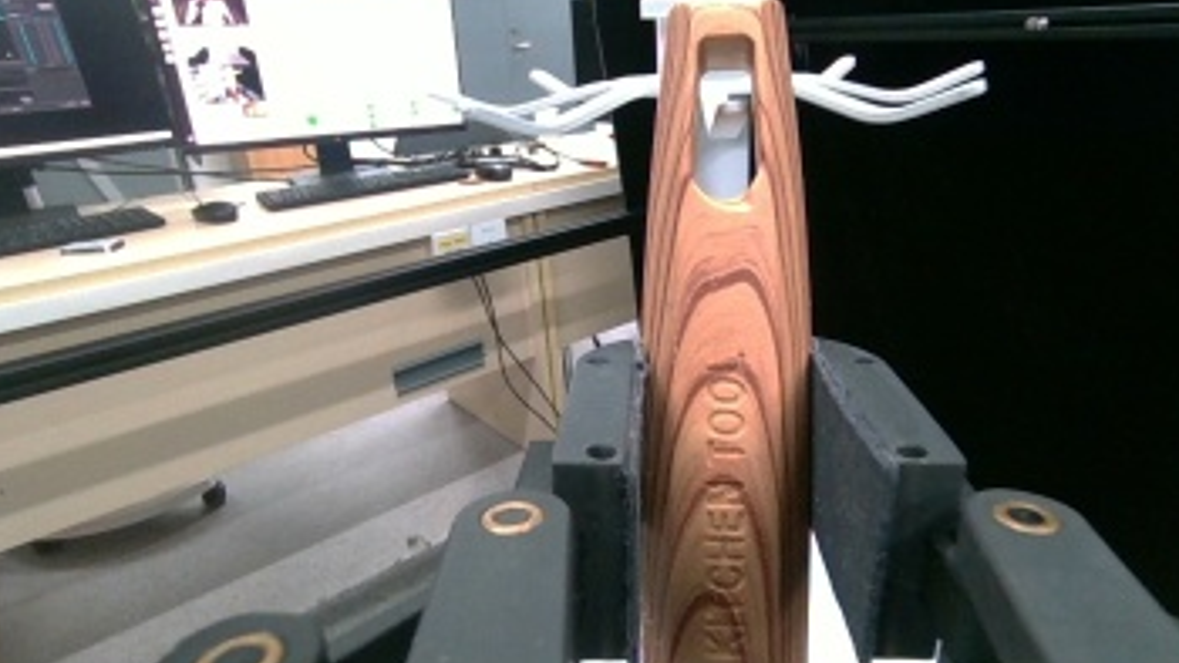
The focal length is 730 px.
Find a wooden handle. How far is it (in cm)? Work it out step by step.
Location: (729, 274)
Edges: (651, 381), (806, 381)
Apparent span = 806 - 651 = 155 px
Actual span ≈ 2.0 cm
Depth = focal length · actual span / apparent span = 730 · 2.0 / 155 = 9.4 cm
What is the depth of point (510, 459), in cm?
192.5
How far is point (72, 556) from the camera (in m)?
1.612
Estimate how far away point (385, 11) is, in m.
1.612
